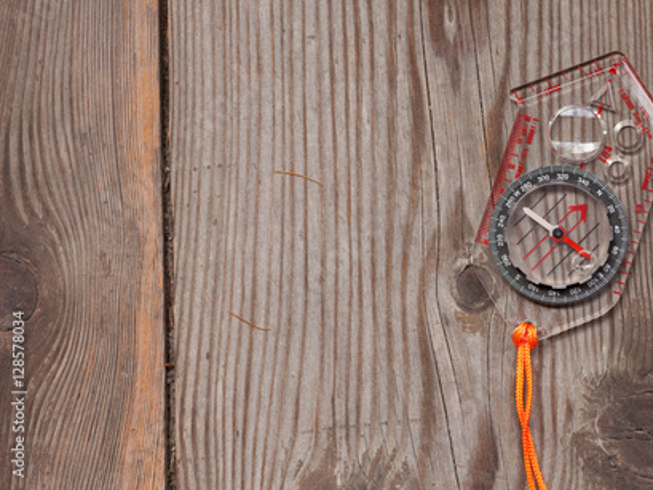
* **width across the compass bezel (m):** 0.052
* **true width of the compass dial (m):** 0.052
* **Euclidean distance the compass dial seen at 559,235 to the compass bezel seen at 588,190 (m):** 0.020
